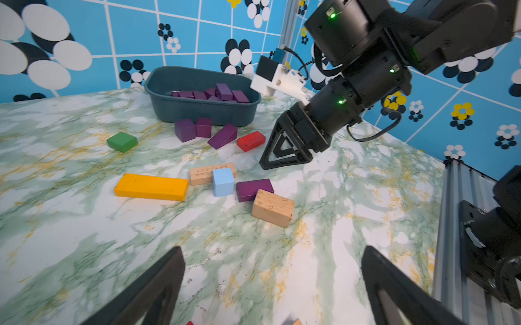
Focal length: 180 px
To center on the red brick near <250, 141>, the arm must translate left.
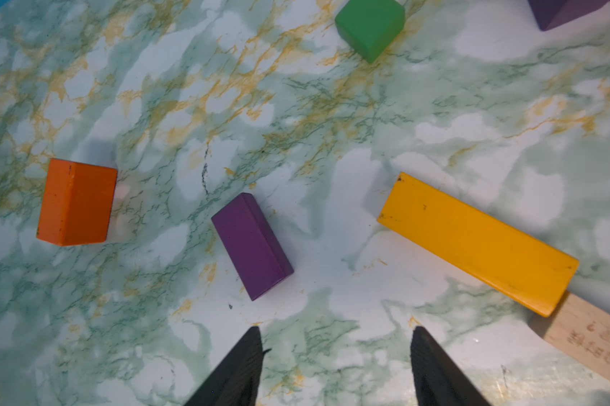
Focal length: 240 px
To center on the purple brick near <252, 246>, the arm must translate left.
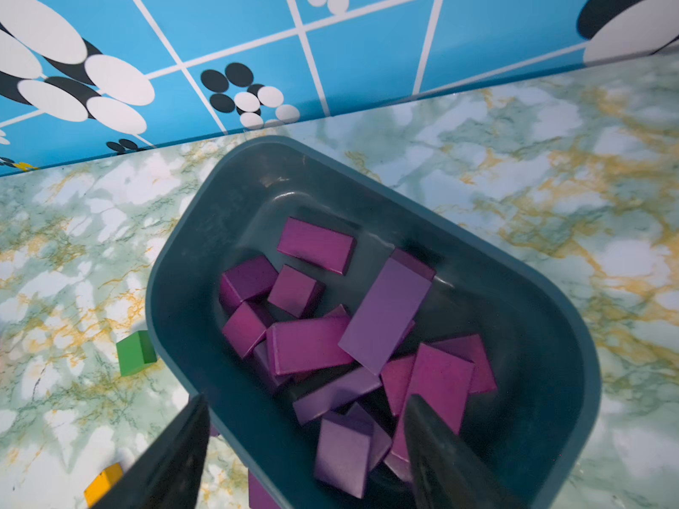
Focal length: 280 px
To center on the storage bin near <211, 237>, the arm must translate left.
